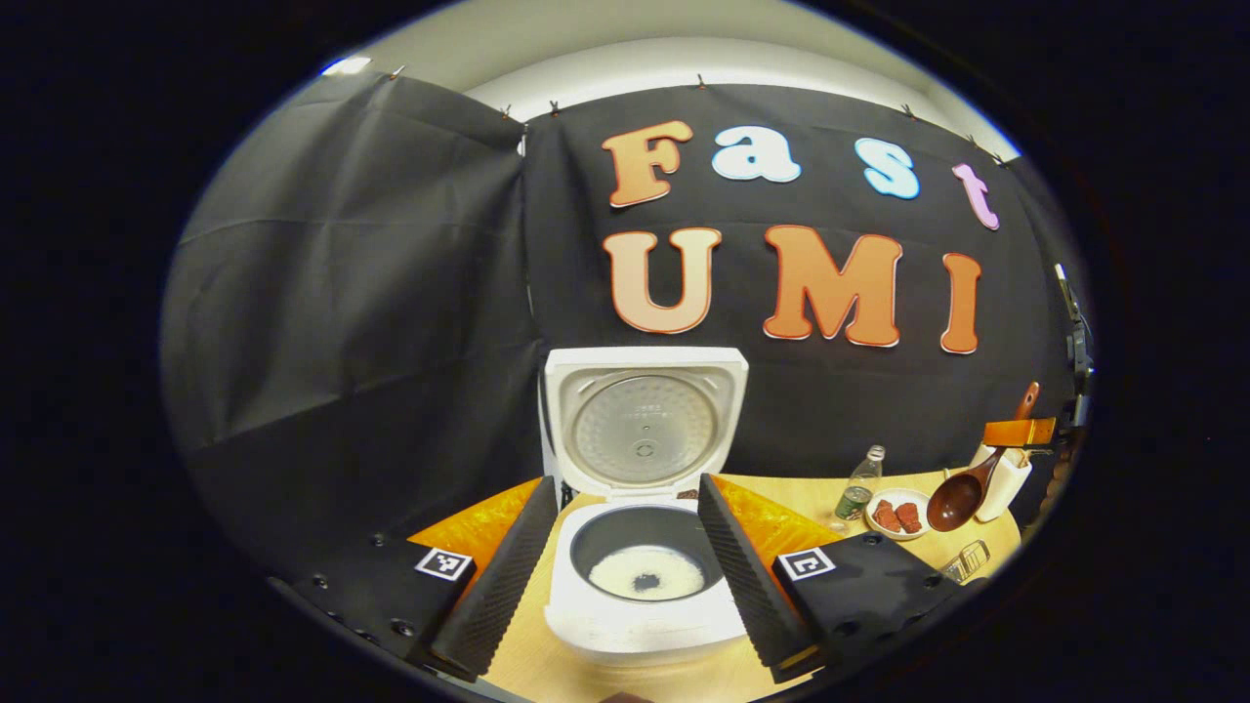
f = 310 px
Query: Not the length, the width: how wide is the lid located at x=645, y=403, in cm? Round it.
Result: About 23 cm
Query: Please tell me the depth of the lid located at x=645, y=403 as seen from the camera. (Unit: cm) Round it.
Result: About 37 cm
